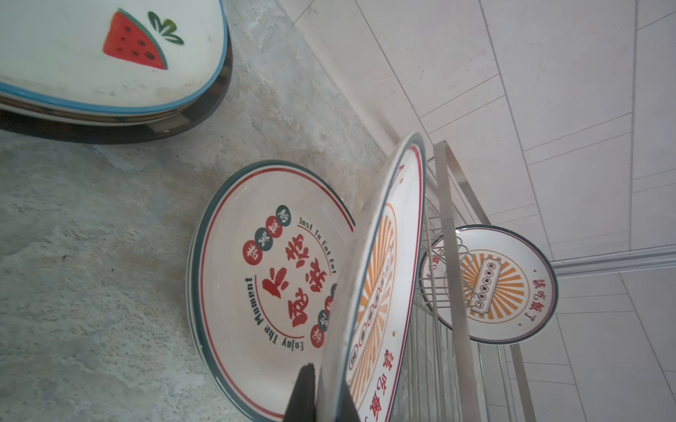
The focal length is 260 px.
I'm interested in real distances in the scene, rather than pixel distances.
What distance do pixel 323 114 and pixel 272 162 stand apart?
6.81 inches

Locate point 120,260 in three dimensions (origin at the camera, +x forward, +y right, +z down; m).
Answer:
(0.136, -0.126, 0.026)

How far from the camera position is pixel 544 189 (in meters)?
0.568

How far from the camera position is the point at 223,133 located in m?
0.219

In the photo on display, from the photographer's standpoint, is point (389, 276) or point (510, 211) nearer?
point (389, 276)

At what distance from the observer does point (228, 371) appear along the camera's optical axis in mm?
138

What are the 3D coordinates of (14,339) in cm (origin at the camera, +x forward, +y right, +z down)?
(9.7, -14.4, 5.3)

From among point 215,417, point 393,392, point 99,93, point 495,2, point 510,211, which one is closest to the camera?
point 99,93

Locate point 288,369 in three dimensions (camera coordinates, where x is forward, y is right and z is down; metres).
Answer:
(0.188, -0.039, 0.115)

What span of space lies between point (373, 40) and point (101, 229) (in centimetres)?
40.9

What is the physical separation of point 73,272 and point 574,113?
24.64 inches

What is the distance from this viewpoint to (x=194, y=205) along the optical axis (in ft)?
0.591

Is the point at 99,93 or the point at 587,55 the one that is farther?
the point at 587,55

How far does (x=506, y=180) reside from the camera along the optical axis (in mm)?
566

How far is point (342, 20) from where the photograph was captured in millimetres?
391

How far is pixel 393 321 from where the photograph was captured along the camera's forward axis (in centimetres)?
20.3

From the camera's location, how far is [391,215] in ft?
0.535

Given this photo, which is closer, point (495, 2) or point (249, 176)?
point (249, 176)

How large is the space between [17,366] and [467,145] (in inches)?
23.45

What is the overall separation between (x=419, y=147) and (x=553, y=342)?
2.559 feet

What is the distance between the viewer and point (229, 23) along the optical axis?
0.866ft

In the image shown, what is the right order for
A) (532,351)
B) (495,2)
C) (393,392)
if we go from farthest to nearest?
(532,351)
(495,2)
(393,392)

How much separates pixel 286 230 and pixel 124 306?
0.126 m
